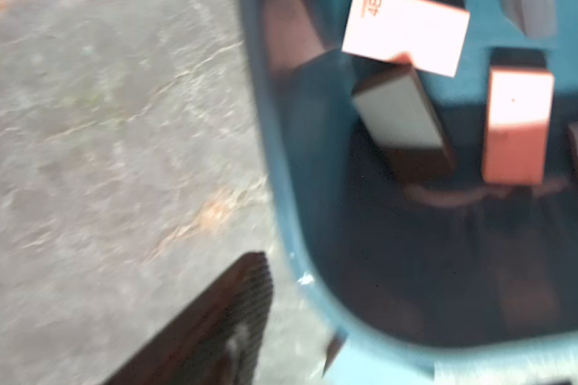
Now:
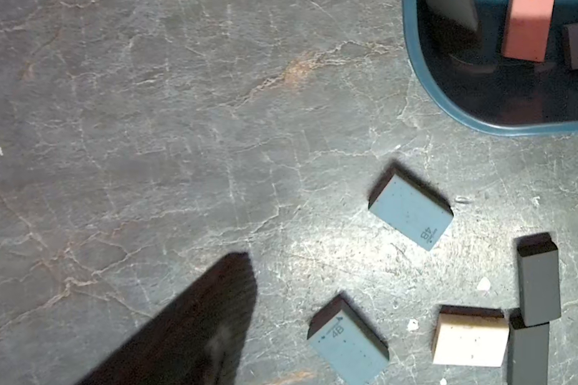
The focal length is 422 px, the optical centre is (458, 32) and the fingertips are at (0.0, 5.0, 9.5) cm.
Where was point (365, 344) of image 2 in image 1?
out of view
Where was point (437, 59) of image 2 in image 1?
[394, 193]
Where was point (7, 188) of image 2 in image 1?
out of view
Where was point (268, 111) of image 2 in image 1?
[187, 264]
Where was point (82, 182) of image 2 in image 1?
out of view
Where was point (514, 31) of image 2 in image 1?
[495, 147]
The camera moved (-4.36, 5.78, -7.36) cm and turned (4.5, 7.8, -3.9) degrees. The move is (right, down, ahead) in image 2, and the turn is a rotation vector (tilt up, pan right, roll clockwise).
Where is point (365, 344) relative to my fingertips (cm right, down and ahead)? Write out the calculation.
Match in image 1: out of view, so can't triangulate
Depth by eye ≈ 24.3 cm
Right of the camera ≈ -5.4 cm
Down from the camera ≈ 16.9 cm
Offset = (right, down, depth) - fingertips = (-5.4, 16.9, 24.3) - (0.0, 5.0, 9.5) = (-5.4, 11.9, 14.8) cm
Between the fingers? no
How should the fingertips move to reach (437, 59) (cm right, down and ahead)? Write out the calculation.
Match in image 1: (394, 193)
Lens distortion: small
With the camera's turn undone = (394, 193) rotated by (-4.5, -7.8, 3.9) degrees = (317, 231)
Shift in y = 231 - 59 = 172 px
Pixels from centre = 231 - 32 = 199 px
Depth = (focal length × move down - pixels from centre × move ahead) / shift = (422 × 5.78 - 199 × (-7.36)) / 172 = (2439.16 - (-1464.64)) / 172 = 3903.8 / 172 = 22.7 cm
Right of the camera = (x - centre x) × depth / focal length = (437 - 458) × 22.7 / 422 = -1.1 cm
Down from the camera = (y - centre y) × depth / focal length = (59 - 32) × 22.7 / 422 = 1.5 cm
Offset = (right, down, depth) - fingertips = (-1.1, 1.5, 22.7) - (0.0, 5.0, 9.5) = (-1.1, -3.5, 13.2) cm
Between the fingers? no
